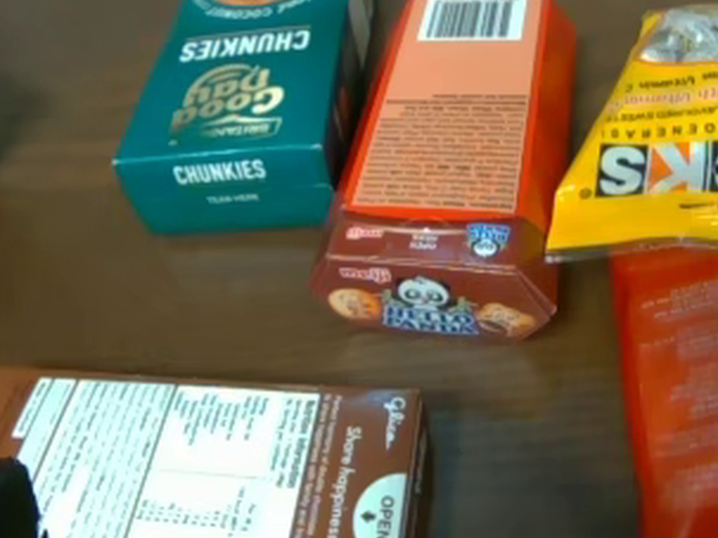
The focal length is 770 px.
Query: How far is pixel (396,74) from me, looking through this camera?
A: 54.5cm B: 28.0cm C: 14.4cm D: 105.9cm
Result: B
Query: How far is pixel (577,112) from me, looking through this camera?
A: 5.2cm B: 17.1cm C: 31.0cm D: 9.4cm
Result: C
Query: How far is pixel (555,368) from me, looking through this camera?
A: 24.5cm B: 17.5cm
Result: A
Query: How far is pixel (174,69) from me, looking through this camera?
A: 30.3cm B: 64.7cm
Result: A
